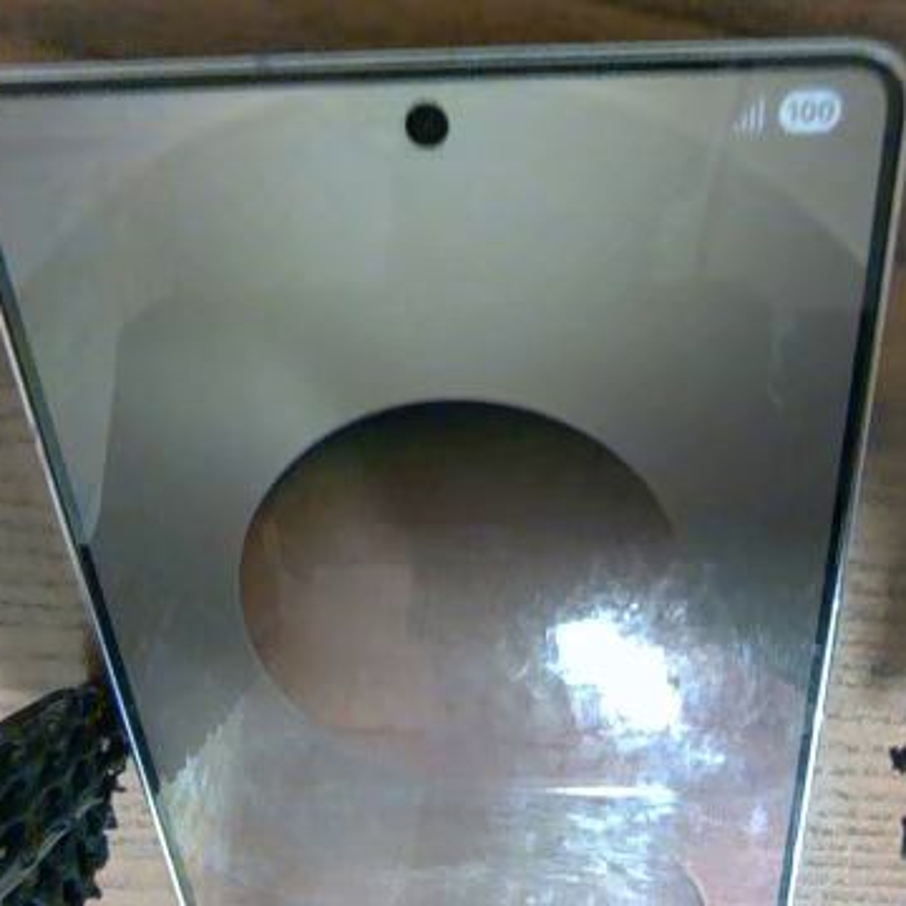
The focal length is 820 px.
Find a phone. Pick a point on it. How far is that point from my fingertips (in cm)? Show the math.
Where the fingertips would meet: pixel (524, 743), depth ≈ 9.5 cm
Phone: pixel (439, 300), depth ≈ 7.6 cm
Ahead = object depth - fingertip depth = 7.6 - 9.5 = -1.9 cm
Right of the fingertips ≈ -0.8 cm
Down from the fingertips ≈ -4.8 cm
Distance = √(ahead² + right² + down²) = √((-1.9)² + (-0.8)² + (-4.8)²) = 5.2 cm
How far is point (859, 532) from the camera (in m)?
0.094
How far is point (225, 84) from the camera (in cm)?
6.8
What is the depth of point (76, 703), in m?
0.091
